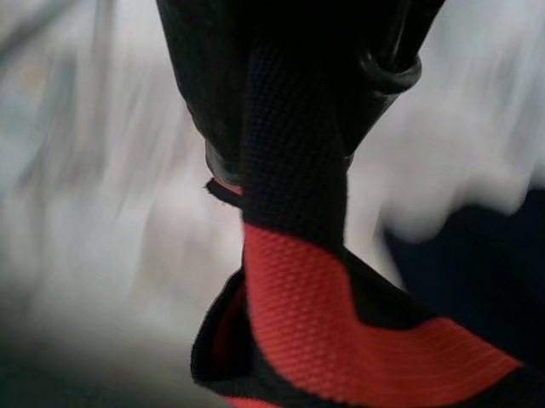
Determine whether pixel 123,343 or pixel 446,135 is closer to the camera.
pixel 123,343
is pixel 140,249 more distant from the lens than pixel 427,195
Answer yes or no.
no
Could you estimate how far pixel 84,273 is from the camera in centimeters?
about 81.7 centimetres
distance camera pixel 17,358
Use centimeters.
about 80.4 centimetres
Where along the depth axis is pixel 40,213, counting from the camera in centimeters?
about 80.7 centimetres
